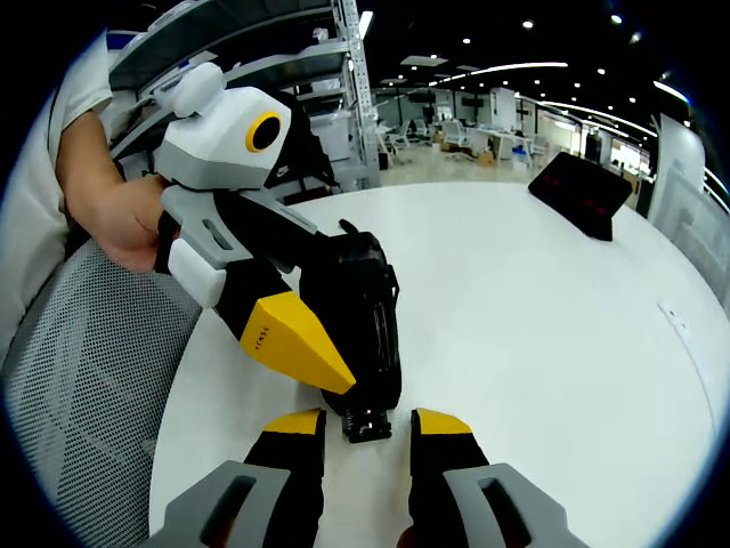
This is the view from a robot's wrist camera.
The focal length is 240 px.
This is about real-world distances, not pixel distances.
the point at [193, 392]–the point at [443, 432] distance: 189 mm
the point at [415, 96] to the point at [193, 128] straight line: 5888 mm
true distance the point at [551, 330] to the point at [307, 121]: 1000 mm
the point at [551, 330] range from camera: 160 mm
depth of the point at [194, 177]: 87 mm
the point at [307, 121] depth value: 761 mm
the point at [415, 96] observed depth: 4039 mm
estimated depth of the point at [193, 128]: 76 mm
